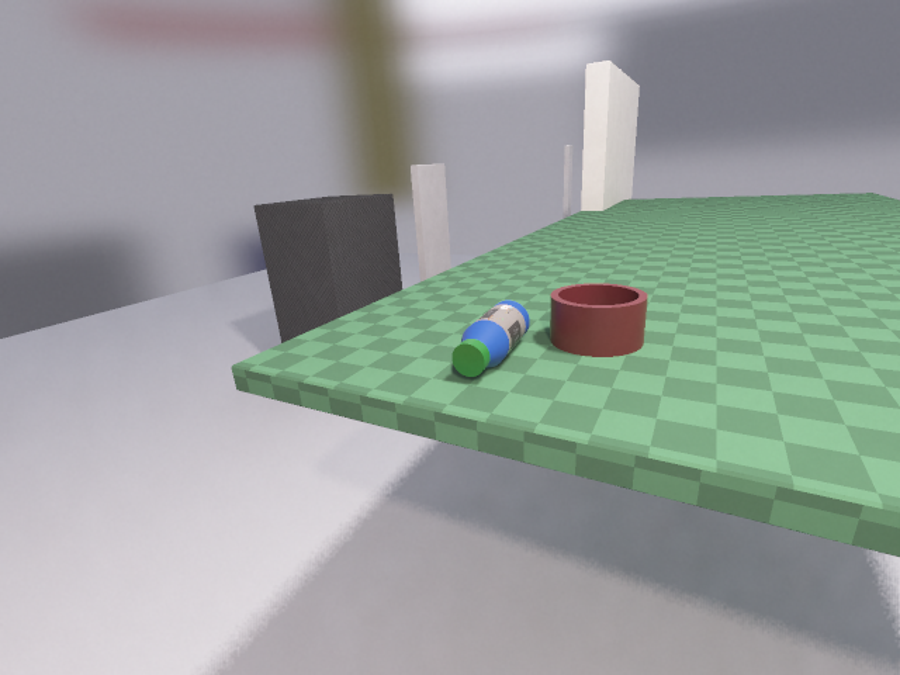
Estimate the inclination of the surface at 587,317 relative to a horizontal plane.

Roughly 90°.

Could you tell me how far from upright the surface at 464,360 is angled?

Roughly 0°.

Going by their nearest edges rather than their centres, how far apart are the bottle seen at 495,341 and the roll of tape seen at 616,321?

Roughly 2 centimetres.

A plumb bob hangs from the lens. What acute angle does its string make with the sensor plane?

Roughly 20°.

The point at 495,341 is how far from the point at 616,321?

Roughly 11 centimetres.

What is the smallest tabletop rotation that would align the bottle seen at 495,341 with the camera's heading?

Roughly 27°.

